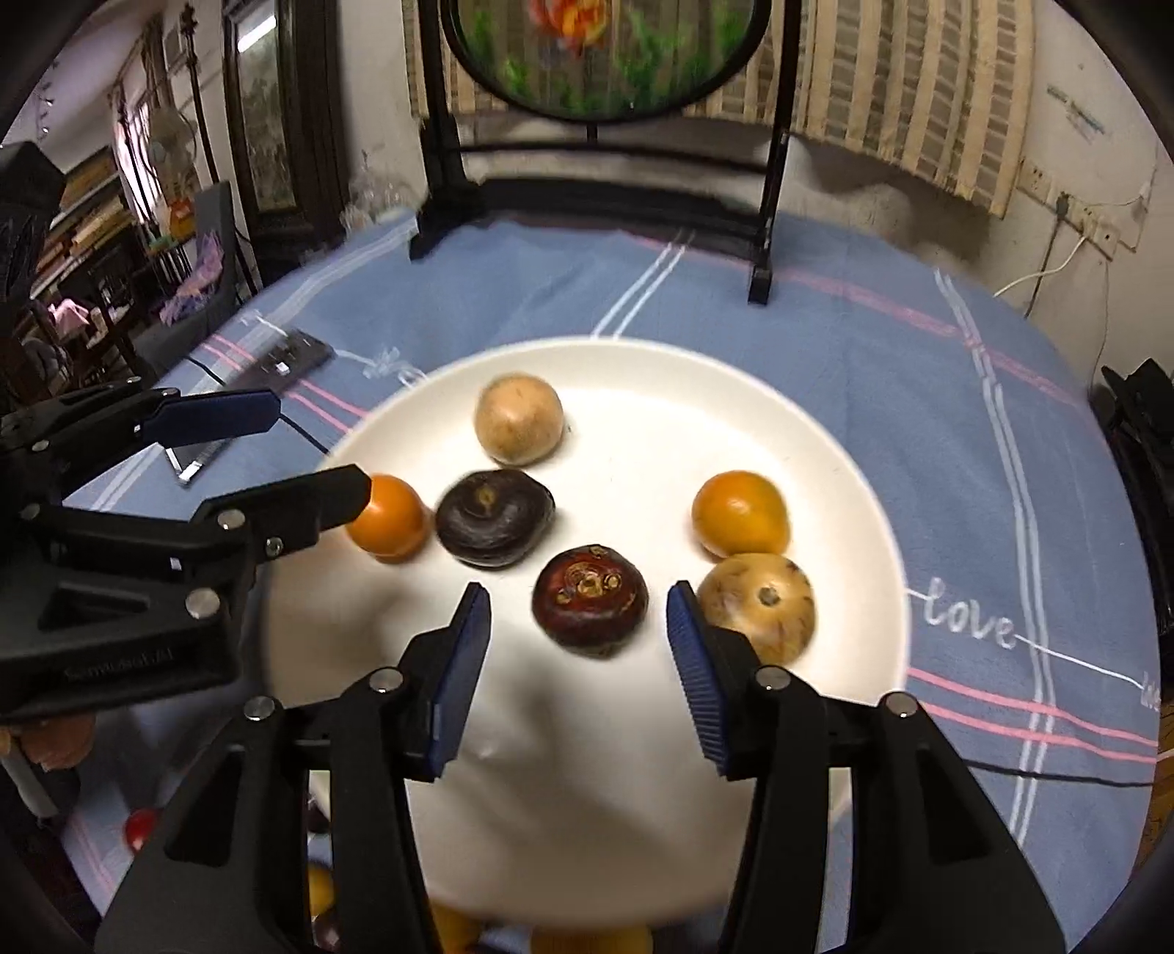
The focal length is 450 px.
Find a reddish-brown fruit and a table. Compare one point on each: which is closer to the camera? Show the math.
Reddish-brown fruit: at (591, 599), depth ≈ 15.1 cm
Table: at (844, 368), depth ≈ 26.9 cm
Depths: 15.1 < 26.9
Answer: reddish-brown fruit
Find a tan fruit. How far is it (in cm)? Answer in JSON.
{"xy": [759, 606], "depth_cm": 13.6}
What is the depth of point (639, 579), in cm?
15.8
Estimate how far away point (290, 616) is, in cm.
14.8
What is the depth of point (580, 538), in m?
0.192
